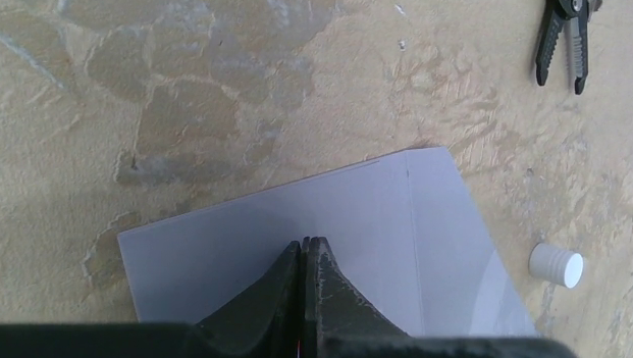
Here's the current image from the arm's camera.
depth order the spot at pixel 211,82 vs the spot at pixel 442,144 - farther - the spot at pixel 442,144
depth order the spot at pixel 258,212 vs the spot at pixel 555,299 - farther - the spot at pixel 555,299
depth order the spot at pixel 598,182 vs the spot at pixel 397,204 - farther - the spot at pixel 598,182
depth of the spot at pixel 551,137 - 24.1 cm
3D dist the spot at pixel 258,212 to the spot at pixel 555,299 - 21.7 cm
